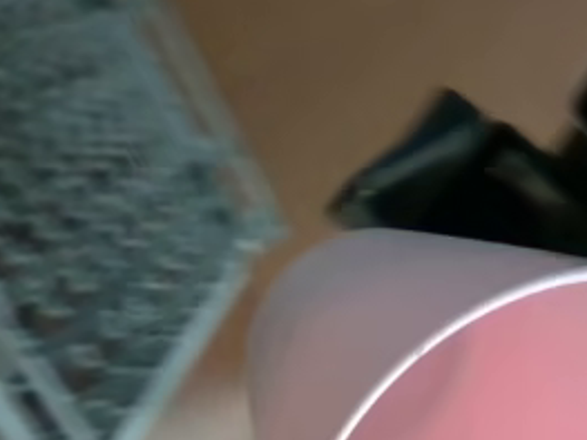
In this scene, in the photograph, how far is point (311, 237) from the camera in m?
0.969

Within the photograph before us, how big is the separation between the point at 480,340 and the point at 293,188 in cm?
80.7

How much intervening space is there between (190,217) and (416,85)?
308mm

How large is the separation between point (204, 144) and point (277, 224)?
0.158m

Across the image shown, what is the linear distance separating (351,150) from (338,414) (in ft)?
2.759

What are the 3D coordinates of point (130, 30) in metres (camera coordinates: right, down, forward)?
(-0.189, -0.218, 0.856)

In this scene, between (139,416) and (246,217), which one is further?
(246,217)

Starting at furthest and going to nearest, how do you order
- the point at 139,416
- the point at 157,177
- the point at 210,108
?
1. the point at 210,108
2. the point at 157,177
3. the point at 139,416

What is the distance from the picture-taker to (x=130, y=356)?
0.648 meters

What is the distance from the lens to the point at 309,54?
2.948 feet

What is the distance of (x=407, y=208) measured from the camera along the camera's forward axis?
26.2 centimetres

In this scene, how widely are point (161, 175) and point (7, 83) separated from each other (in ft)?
0.722

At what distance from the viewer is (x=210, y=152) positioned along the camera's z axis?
885 mm

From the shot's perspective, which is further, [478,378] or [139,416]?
[139,416]

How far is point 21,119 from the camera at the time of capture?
64.8 cm

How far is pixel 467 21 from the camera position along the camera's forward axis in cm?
84.3

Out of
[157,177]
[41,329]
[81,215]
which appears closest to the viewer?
[41,329]

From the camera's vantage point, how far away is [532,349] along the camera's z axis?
0.463 feet

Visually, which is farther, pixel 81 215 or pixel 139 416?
pixel 81 215

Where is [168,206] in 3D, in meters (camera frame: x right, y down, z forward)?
(-0.140, -0.014, 0.814)

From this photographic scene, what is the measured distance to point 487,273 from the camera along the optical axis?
0.098 m

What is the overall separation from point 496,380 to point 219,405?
689mm

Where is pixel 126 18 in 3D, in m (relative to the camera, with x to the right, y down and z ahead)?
(-0.193, -0.230, 0.851)
